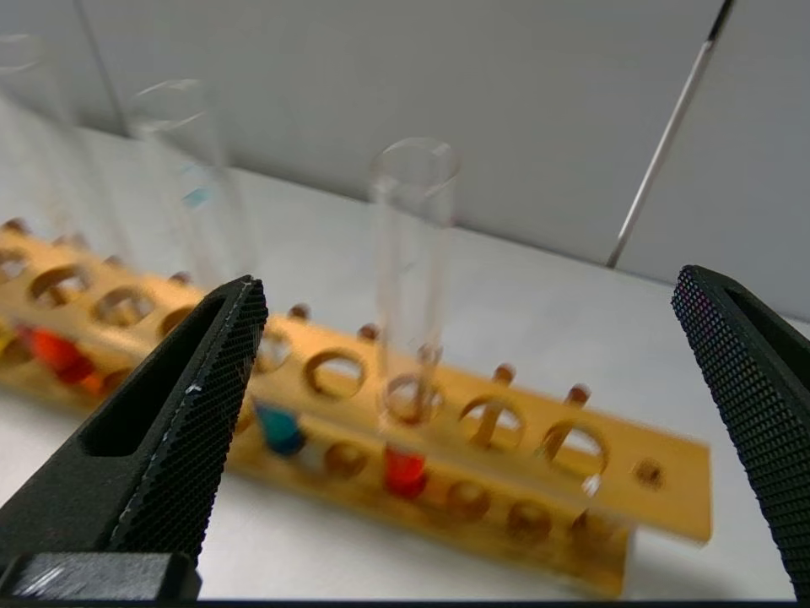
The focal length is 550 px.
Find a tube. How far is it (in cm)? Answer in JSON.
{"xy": [170, 119], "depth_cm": 12.1}
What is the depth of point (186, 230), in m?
0.14
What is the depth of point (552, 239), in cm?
38.4
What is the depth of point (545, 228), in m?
0.38
